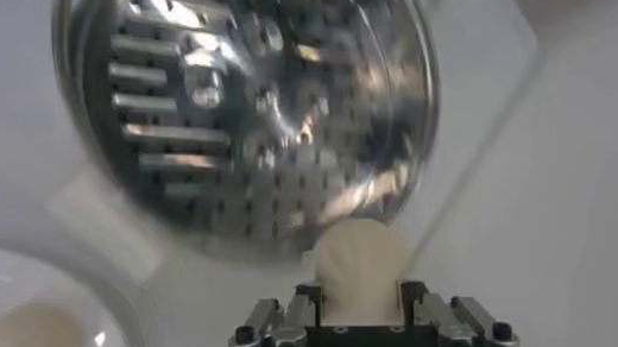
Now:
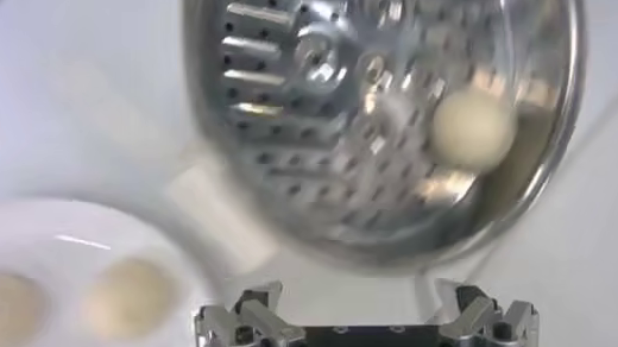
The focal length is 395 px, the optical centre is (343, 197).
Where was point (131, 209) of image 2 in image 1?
[31, 250]
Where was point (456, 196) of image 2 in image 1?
[351, 200]
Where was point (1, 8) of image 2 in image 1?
out of view
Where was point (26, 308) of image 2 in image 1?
out of view
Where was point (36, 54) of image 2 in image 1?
out of view
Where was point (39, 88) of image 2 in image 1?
out of view
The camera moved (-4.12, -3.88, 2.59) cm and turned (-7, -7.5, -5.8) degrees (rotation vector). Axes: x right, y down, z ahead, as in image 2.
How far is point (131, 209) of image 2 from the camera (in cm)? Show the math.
Match in image 1: (31, 250)
Lens distortion: small
Without the rotation = (31, 250) rotated by (7, 7.5, 5.8) degrees = (107, 173)
Disparity in y = 173 − 209 = -36 px
Pixels from centre = 173 − 197 = -24 px
Depth = (focal length × move down − pixels from centre × move ahead) ÷ disparity = (395 × (-3.88) − (-24) × 2.59) ÷ (-36) = (-1532.6 − (-62.16)) ÷ (-36) = -1470.44 ÷ (-36) = 40.8 cm
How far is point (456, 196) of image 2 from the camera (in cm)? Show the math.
Match in image 1: (351, 200)
Lens distortion: small
Without the rotation = (351, 200) rotated by (7, 7.5, 5.8) degrees = (405, 155)
Disparity in x = 405 − 456 = -51 px
Pixels from centre = 405 − 343 = 62 px
Depth = (focal length × move right − pixels from centre × move ahead) ÷ disparity = (395 × (-4.12) − 62 × 2.59) ÷ (-51) = (-1627.4 − 160.58) ÷ (-51) = -1787.98 ÷ (-51) = 35.1 cm
